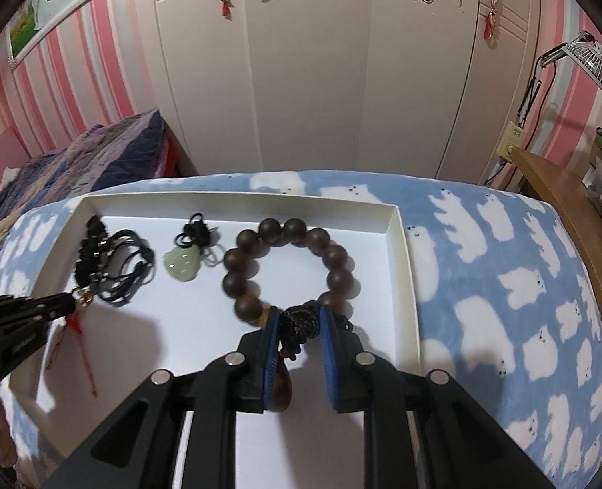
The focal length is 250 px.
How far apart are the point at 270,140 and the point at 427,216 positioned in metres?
0.836

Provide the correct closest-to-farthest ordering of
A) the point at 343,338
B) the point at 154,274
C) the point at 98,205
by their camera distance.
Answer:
the point at 343,338, the point at 154,274, the point at 98,205

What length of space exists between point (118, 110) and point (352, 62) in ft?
5.193

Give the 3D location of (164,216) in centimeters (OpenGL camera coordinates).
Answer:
(-13.2, 2.8, -21.2)

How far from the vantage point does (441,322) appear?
156 millimetres

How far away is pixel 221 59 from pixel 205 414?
0.927 metres

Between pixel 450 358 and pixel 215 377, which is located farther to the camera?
pixel 450 358

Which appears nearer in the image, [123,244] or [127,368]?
[127,368]

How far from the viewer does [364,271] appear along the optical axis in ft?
0.600

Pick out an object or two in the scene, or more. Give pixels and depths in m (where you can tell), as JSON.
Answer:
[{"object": "blue cloud blanket", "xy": [497, 286], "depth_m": 0.168}, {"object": "wooden bead bracelet", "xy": [285, 261]}, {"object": "wooden desk", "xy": [557, 194]}, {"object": "tray", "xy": [399, 269], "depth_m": 0.163}]

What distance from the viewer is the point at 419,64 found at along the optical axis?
0.624 metres

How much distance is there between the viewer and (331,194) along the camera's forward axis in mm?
232

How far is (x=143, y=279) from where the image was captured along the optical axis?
6.91 inches

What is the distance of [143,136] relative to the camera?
2.454 ft

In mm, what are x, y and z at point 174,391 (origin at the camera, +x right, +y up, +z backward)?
(-39, -46, -59)

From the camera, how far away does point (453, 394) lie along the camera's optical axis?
5.2cm

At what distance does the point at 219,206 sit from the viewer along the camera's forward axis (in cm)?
19.8

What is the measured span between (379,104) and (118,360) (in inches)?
38.92
